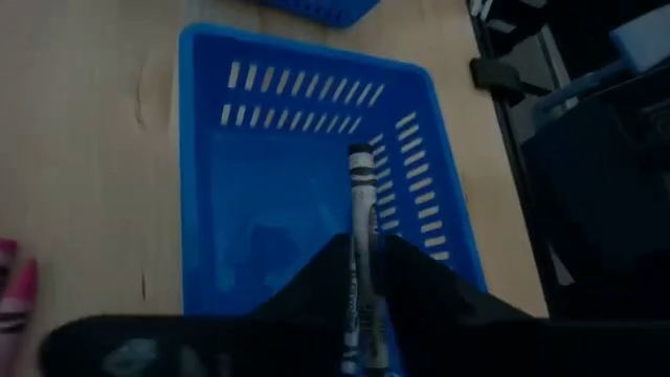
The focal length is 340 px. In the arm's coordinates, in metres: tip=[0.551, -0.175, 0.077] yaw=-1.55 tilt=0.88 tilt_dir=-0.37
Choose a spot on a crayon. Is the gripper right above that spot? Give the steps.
Crayon: pixel (361, 161)
Where the gripper would land: (368, 250)
Offset right in the image ≈ -0.006 m
Offset up in the image ≈ 0.026 m
Image right, in the arm's axes = (cos(yaw), sin(yaw)) = (cos(-1.55), sin(-1.55)) = (0.021, -1.000)
Image up, in the arm's axes = (-sin(yaw), cos(yaw)) = (1.000, 0.021)
Move = offset right × image right + offset up × image up = -0.006 × (0.021, -1.000) + 0.026 × (1.000, 0.021) = (0.026, 0.007) m
Goal = tip + move = (0.551, -0.175) + (0.026, 0.007) = (0.577, -0.168) m
Length of the move = √(0.026² + 0.007²) = 0.027 m
Lined up (within 0.02 m)? 0.027 ≥ 0.02, so no
